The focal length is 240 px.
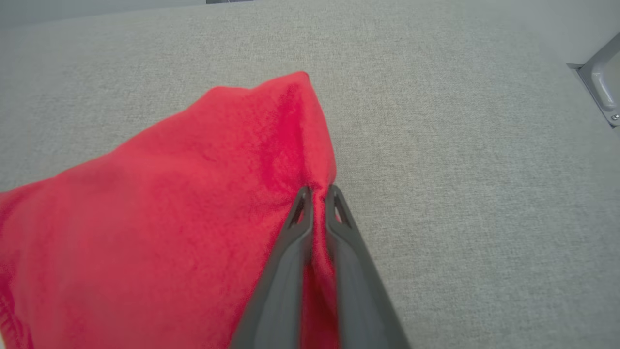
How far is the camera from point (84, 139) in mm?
174

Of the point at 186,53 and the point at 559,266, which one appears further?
the point at 186,53

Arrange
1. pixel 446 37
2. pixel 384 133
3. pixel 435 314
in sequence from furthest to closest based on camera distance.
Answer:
1. pixel 446 37
2. pixel 384 133
3. pixel 435 314

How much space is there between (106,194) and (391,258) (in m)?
0.167

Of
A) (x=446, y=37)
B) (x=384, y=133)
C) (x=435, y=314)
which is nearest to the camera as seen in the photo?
(x=435, y=314)

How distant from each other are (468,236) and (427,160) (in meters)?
0.056

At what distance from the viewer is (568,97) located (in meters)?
0.203

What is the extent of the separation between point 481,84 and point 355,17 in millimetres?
139

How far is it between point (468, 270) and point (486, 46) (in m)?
0.220

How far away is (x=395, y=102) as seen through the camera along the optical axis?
0.192 metres

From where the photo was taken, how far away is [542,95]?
7.97 inches

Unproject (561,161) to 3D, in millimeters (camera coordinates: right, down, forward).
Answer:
(193, -9, 174)

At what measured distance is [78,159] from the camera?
16.6cm

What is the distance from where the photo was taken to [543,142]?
18.0 centimetres

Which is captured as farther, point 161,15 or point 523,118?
point 161,15

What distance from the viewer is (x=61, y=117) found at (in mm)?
185

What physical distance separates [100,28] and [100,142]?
0.162 metres

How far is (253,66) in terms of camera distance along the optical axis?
0.206 m

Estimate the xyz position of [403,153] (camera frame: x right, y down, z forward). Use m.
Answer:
(0.068, -0.014, 0.171)

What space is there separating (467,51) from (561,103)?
3.66 inches

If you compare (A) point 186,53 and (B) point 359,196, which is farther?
(A) point 186,53

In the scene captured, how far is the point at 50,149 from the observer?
0.565 ft

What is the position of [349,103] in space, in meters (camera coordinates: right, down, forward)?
(0.032, -0.056, 0.189)
